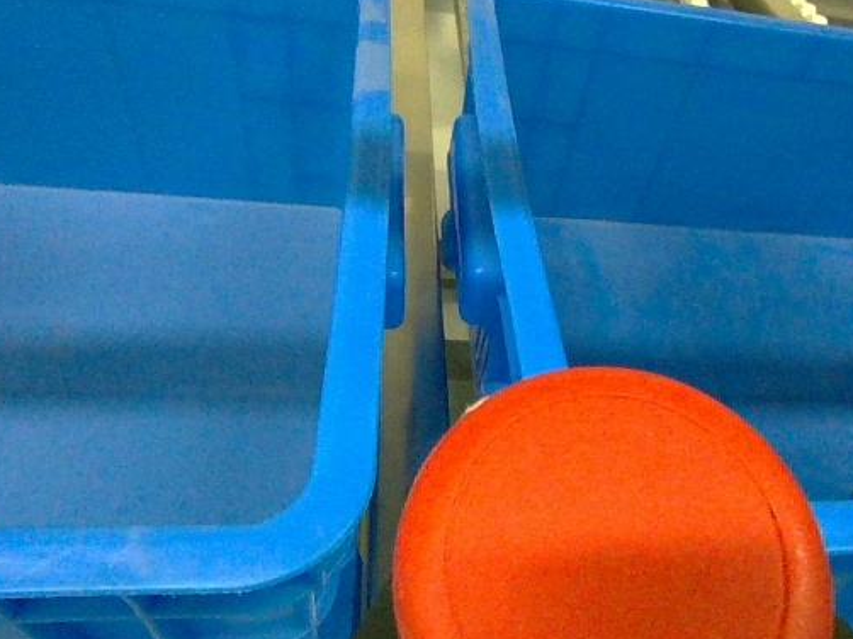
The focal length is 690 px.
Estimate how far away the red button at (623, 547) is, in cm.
6.3
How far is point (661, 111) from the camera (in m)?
0.424
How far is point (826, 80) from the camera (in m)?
0.420
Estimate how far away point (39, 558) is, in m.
0.139
